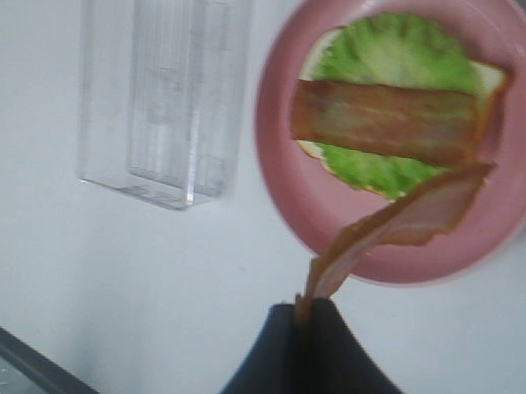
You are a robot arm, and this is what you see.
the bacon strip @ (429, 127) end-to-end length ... 0.12m
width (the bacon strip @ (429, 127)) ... 0.04m
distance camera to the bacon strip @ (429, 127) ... 0.31m
